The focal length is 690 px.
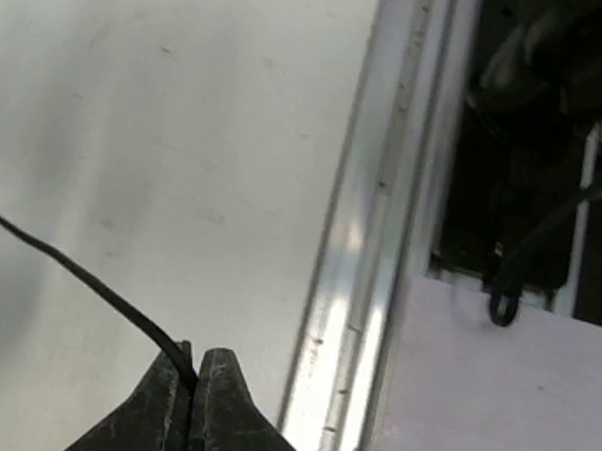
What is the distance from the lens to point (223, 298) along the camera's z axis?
336 millimetres

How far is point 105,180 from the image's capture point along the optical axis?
34.3 cm

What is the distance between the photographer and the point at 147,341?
0.323 m

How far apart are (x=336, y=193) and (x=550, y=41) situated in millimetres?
126

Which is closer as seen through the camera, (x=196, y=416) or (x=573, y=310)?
(x=196, y=416)

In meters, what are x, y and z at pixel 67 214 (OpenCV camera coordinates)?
(-0.117, -0.006, 0.335)

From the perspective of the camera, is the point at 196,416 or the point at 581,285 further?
the point at 581,285

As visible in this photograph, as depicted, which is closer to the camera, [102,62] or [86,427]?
[86,427]

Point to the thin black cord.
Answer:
[90, 280]

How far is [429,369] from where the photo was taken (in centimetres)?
34.0

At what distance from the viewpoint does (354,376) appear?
337 mm

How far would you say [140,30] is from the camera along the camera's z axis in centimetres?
37.1

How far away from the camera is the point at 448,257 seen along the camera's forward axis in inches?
14.05

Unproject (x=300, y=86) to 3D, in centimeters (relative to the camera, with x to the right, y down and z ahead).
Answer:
(-0.1, -7.4, 37.7)

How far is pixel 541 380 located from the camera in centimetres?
35.0

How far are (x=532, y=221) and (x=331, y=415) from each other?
5.69 inches

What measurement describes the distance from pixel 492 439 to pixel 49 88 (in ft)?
0.935
